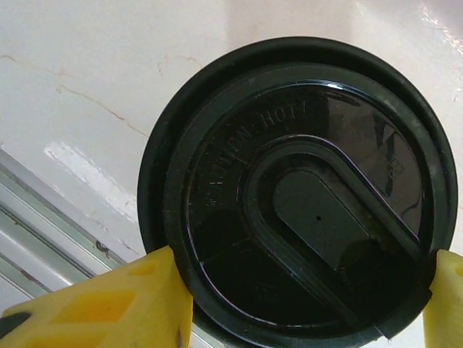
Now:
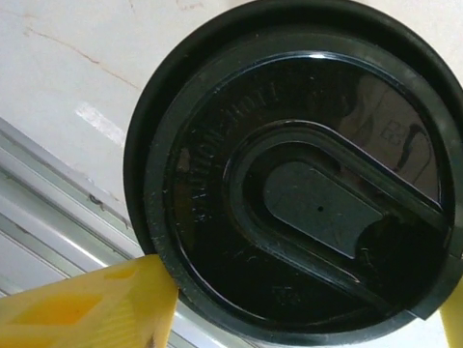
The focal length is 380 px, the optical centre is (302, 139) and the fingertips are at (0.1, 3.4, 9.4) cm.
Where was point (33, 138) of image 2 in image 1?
[50, 185]
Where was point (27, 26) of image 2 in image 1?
[60, 83]
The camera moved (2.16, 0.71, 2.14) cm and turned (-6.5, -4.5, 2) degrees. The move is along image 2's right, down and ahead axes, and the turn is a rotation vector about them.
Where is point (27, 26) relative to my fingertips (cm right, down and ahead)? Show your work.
Match in image 1: (60, 83)
Lens distortion: small
Corrected for the turn = (60, 83) rotated by (6.5, 4.5, -2) degrees = (93, 50)
Disparity in x = 93 - 27 = 66 px
Pixels from centre = 93 - 302 = -209 px
Depth = (focal length × move right - pixels from centre × move ahead) / disparity = (380 × 2.16 - (-209) × 2.14) / 66 = (820.8 - (-447.26)) / 66 = 1268.06 / 66 = 19.2 cm
Right of the camera ≈ -14.1 cm
Down from the camera ≈ -5.8 cm
Offset = (right, down, depth) - fingertips = (-14.1, -5.8, 19.2) - (0.1, 3.4, 9.4) = (-14.2, -9.2, 9.8) cm
Between the fingers? no
